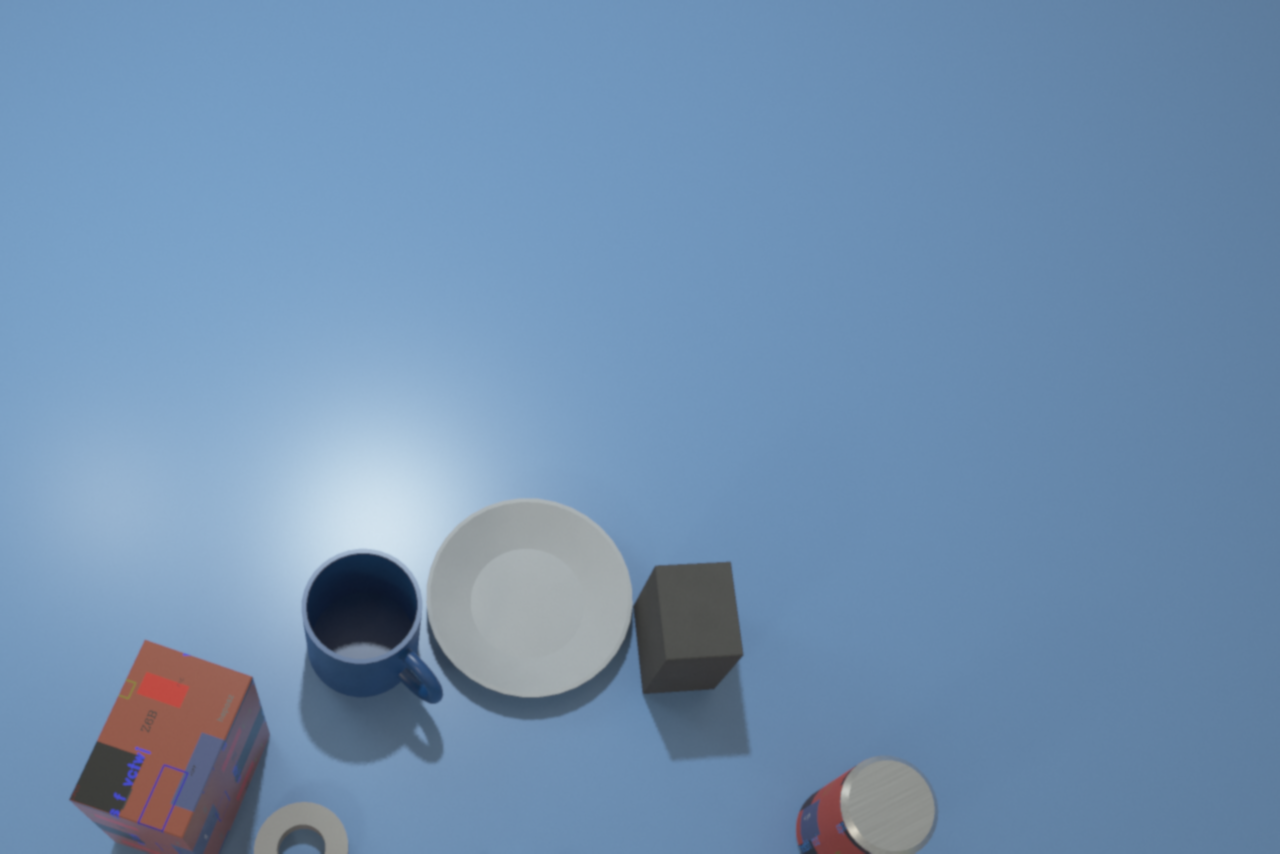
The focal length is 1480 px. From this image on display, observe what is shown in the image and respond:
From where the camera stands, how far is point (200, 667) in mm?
879

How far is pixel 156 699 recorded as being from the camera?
0.867m

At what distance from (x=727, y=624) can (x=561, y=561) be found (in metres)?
0.159

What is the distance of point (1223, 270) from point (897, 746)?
21.80 inches

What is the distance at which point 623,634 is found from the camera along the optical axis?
42.39 inches

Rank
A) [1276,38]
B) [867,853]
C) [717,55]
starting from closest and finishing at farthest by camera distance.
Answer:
[867,853], [717,55], [1276,38]

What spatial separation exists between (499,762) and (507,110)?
0.558 m

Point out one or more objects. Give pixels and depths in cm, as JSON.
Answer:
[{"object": "can", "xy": [870, 811], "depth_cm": 95.4}, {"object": "plate", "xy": [529, 597], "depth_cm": 109.7}]

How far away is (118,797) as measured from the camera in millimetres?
842

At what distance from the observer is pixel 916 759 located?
1.100 metres

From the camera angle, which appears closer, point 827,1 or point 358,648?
point 358,648

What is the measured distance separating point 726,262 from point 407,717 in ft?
1.521

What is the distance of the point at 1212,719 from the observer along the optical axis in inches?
45.33

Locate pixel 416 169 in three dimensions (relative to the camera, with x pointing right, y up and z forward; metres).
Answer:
(-0.187, 0.215, 1.234)

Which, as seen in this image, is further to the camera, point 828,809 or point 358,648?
point 358,648

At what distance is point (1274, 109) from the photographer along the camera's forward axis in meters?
1.416

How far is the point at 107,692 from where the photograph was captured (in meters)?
1.024

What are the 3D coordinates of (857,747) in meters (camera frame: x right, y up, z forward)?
(0.161, -0.238, 1.096)
